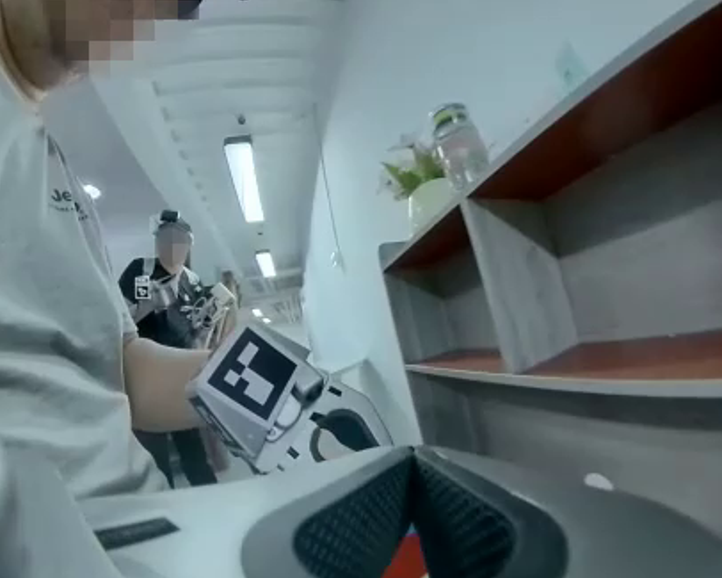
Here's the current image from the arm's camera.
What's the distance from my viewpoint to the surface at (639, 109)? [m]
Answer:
roughly 0.123 m
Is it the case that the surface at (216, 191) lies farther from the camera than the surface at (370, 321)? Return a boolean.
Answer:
true
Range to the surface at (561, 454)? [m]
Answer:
roughly 0.300 m
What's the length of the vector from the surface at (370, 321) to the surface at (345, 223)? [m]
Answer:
roughly 0.534 m
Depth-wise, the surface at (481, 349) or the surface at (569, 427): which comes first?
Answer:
the surface at (569, 427)
